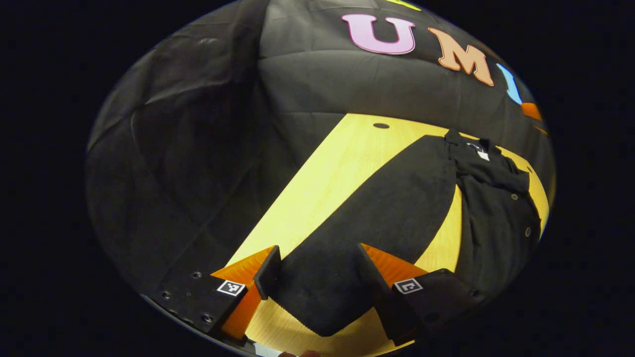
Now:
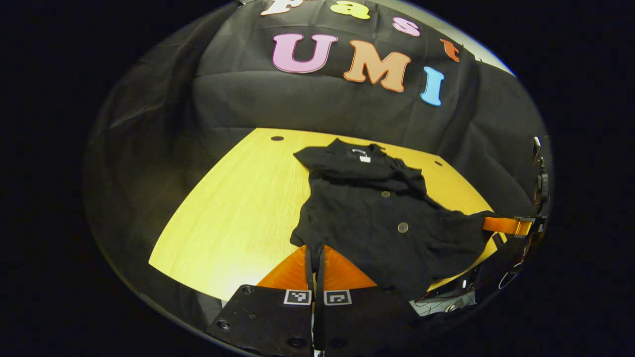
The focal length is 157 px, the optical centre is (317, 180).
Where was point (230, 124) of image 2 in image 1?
[314, 109]
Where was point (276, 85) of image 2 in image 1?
[365, 65]
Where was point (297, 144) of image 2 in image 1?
[409, 132]
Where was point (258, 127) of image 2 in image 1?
[349, 113]
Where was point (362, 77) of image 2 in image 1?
[456, 65]
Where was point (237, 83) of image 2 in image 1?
[317, 62]
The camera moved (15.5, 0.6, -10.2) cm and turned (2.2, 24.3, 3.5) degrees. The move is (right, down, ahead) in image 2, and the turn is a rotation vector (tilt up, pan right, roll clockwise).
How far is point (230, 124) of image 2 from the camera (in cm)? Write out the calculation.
Match in image 1: (314, 109)
Lens distortion: too large to triangulate
Depth by eye ≈ 66.8 cm
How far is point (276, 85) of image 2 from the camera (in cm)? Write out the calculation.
Match in image 1: (365, 65)
Lens distortion: too large to triangulate
Depth by eye ≈ 58.4 cm
